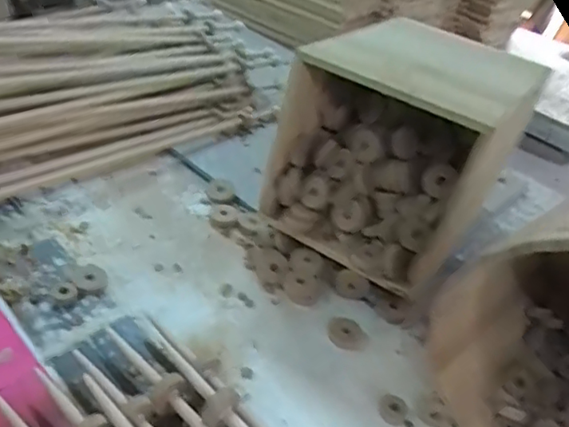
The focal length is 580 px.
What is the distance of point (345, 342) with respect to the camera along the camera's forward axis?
57.5 centimetres

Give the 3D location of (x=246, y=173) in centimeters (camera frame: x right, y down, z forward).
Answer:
(-5.3, -5.4, 78.4)

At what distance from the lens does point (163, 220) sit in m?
0.672

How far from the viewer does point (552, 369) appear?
580 mm

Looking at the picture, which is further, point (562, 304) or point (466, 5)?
point (466, 5)

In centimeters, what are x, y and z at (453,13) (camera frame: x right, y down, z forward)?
(42.3, -50.2, 149.6)

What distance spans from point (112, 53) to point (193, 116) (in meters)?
0.145

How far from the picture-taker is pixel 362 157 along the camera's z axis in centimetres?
62.1

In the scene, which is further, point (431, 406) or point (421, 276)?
point (421, 276)

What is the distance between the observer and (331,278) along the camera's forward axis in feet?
2.056

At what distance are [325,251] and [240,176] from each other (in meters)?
0.204

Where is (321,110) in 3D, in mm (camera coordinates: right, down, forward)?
(39, -112, 634)

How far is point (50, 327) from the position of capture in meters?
0.525

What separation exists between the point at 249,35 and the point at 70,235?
473 mm

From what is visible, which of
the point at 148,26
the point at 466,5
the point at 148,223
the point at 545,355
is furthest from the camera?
the point at 466,5

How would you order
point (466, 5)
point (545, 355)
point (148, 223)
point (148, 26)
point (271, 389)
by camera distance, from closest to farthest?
point (271, 389)
point (545, 355)
point (148, 223)
point (148, 26)
point (466, 5)

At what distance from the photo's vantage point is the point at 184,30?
858mm

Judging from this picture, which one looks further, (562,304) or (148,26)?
(148,26)

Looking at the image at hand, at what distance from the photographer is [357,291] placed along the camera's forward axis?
0.619 m

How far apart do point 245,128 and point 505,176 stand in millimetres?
387

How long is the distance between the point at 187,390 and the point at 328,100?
333 millimetres

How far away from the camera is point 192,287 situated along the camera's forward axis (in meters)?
0.604

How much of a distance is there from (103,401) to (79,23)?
56.5 centimetres
